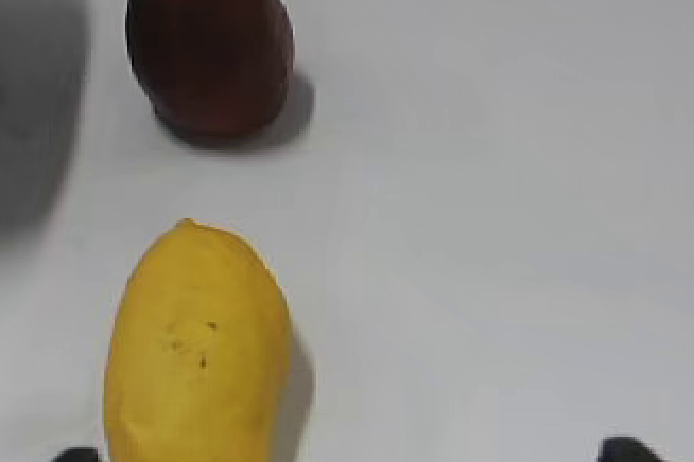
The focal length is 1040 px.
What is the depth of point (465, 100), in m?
0.508
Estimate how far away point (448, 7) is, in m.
0.557
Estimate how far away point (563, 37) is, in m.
0.538
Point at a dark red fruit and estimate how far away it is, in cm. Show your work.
Pixel: (209, 32)
Edge pixels: (126, 39), (293, 39)
Size in pixels = 293 − 126 = 167 px
Actual size ≈ 7.5 cm
Distance from the camera = focal length × actual size / size in pixels = 1040 × 7.5 / 167 = 46.7 cm
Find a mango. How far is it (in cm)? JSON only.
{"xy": [196, 376], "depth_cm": 34.9}
